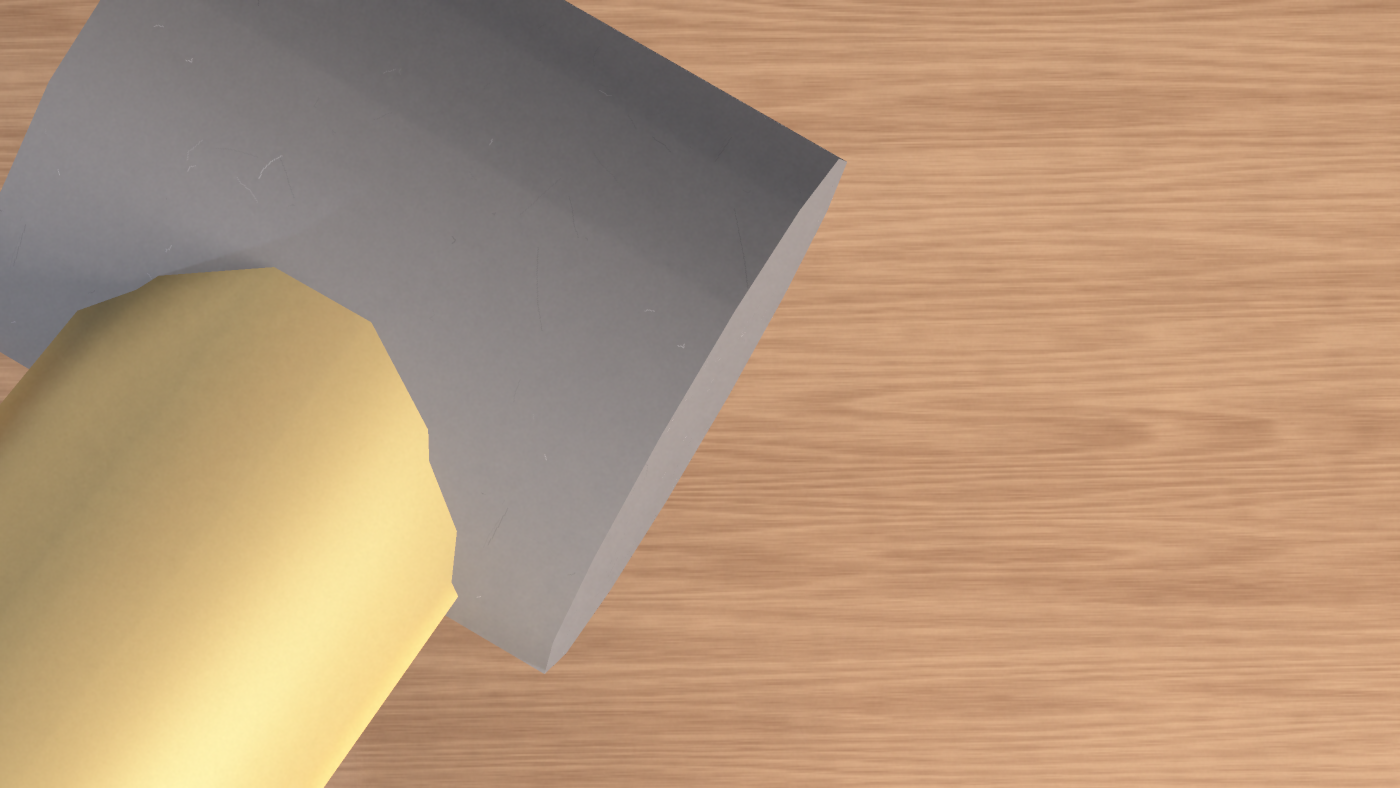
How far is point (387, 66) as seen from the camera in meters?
0.369

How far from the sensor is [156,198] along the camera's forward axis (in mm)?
367

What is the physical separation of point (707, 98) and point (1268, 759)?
1.385 meters

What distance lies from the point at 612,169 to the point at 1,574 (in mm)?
94

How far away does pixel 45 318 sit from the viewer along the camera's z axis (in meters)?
0.382

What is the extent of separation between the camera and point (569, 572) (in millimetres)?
370

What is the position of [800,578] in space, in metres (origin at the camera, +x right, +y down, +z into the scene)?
(0.062, 0.114, 1.715)

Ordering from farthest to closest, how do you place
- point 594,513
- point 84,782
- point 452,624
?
point 452,624
point 594,513
point 84,782

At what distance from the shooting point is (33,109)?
1.755 metres

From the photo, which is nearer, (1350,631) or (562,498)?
(562,498)

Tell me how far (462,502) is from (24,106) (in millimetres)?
1453

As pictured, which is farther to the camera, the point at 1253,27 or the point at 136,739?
the point at 1253,27

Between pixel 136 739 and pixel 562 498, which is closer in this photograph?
pixel 136 739

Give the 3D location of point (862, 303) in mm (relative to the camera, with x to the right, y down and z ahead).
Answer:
(102, -57, 1740)

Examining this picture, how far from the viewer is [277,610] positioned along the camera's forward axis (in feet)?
1.158

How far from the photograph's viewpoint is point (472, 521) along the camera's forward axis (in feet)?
1.220

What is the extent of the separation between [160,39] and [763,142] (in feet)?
0.270

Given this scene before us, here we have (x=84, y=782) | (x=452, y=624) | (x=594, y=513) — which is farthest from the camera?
(x=452, y=624)

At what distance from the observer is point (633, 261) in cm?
36.3

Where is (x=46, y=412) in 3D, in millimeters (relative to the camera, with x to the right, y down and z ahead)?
(-84, 2, 360)

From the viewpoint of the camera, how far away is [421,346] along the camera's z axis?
0.364m

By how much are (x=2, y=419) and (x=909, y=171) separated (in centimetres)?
141.0

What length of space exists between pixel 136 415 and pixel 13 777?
5.0cm
